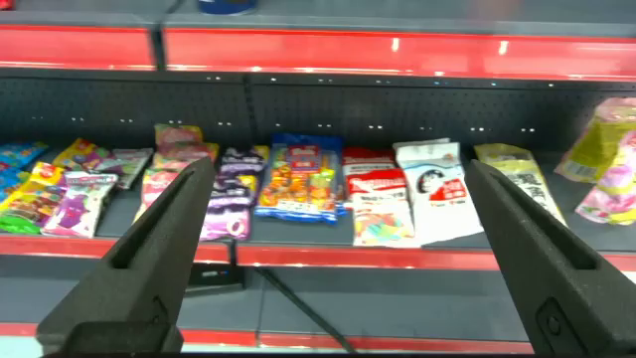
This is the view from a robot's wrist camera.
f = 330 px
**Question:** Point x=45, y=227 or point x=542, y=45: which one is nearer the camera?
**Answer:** Point x=542, y=45

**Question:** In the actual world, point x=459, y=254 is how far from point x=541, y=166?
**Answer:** 34.7 centimeters

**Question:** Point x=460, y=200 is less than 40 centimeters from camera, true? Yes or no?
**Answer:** No

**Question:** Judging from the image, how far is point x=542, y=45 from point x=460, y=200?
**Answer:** 38.9 centimeters

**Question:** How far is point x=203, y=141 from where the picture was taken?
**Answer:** 80.8 centimeters

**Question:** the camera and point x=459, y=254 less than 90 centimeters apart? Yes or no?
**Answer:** Yes

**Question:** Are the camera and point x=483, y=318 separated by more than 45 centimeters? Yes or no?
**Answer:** Yes

